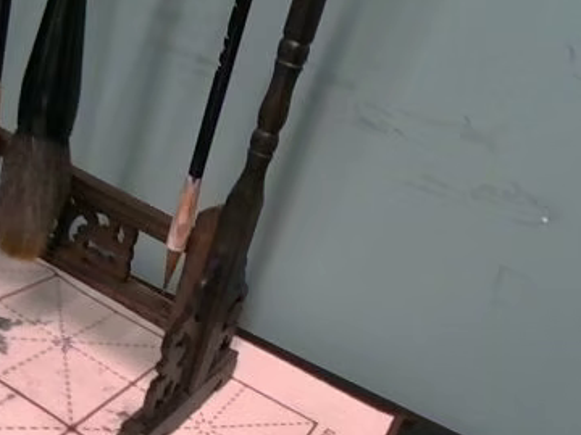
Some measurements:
depth of the point at [465, 234]
Report lengths in centimetres. No need to be exact. 39 centimetres
Check whether the distance from the camera to the point at [149, 71] exceeds 30 centimetres. Yes
Give me the direct distance from the point at [547, 397] to the point at [517, 303]. Report lengths in centimetres. No need to be exact. 7 centimetres
I'd like to know which is nearer the camera: the point at [304, 192] or the point at [191, 416]. The point at [191, 416]
Give an estimate of the distance between the point at [191, 416] and the point at [528, 173]. Report lengths in centimetres. No need to be exact. 24 centimetres
